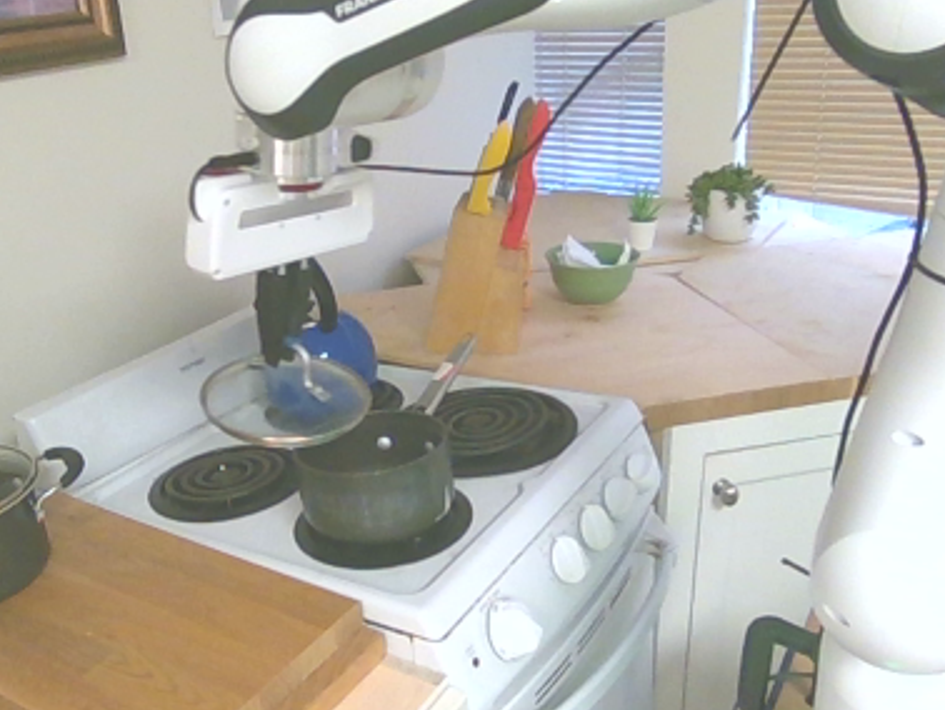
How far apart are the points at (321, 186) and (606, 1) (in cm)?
33.2
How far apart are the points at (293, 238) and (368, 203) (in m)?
0.094
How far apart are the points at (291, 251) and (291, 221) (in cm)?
2.6
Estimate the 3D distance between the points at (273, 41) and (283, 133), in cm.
6.3
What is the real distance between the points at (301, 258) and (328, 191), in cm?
6.4
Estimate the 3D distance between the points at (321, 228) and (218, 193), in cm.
12.6
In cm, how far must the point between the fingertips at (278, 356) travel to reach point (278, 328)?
3.6
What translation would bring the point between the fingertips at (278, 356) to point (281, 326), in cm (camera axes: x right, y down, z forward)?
0.5, -2.6, -2.5
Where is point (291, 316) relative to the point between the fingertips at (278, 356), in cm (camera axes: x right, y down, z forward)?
1.3, -3.5, -1.9
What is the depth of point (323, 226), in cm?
88.6
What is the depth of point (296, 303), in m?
0.900
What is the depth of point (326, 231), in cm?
89.0
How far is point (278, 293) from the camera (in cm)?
87.8
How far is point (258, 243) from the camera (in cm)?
83.1
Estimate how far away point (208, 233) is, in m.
0.787
